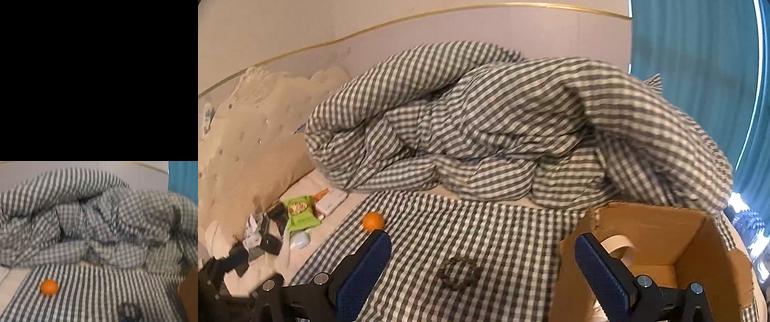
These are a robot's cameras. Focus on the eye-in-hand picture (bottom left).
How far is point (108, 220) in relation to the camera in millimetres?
545

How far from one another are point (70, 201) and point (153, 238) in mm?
339

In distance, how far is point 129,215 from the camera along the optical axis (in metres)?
0.52

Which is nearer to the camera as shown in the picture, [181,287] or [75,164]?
[181,287]

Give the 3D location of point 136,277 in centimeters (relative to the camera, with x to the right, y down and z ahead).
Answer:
(14.8, 13.1, 53.9)

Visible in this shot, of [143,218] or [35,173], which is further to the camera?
[35,173]

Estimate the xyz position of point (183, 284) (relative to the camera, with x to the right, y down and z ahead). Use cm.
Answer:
(29.5, 11.8, 41.7)

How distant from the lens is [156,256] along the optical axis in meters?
0.59

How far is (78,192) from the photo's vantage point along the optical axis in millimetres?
507

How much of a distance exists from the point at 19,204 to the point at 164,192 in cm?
51.5

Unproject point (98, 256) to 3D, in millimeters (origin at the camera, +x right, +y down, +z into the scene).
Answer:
(-2, 57, 560)

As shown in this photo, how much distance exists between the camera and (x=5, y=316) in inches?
10.63

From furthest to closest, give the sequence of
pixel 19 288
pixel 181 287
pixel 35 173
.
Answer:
1. pixel 35 173
2. pixel 181 287
3. pixel 19 288

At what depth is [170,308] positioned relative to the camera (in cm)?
41.8

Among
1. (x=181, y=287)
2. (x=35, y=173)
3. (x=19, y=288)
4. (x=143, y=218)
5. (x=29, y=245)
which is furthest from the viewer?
(x=35, y=173)

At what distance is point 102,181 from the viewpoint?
1.879 ft

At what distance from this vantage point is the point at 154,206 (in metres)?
0.50

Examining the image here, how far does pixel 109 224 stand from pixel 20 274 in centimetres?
38.4

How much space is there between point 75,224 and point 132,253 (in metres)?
0.25

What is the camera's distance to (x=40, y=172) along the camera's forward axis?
3.904 ft

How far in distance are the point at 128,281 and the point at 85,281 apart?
6.36 inches

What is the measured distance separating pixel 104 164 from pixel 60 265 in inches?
43.55

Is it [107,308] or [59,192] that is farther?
[59,192]
